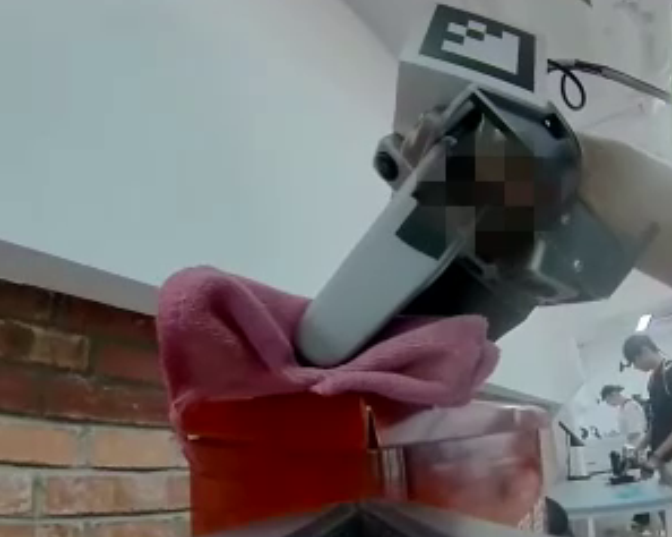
1. Which is closer: the point at (96, 239), the point at (342, 374)?
The point at (342, 374).
2. How far is the point at (580, 515) from where the picture was taken in centimeters?
135.1 cm.
3. Can you tell if the point at (584, 472) is closer to the camera than the point at (390, 19)?
No.
4. Which is closer: the point at (591, 143), the point at (41, 408)?
The point at (591, 143).
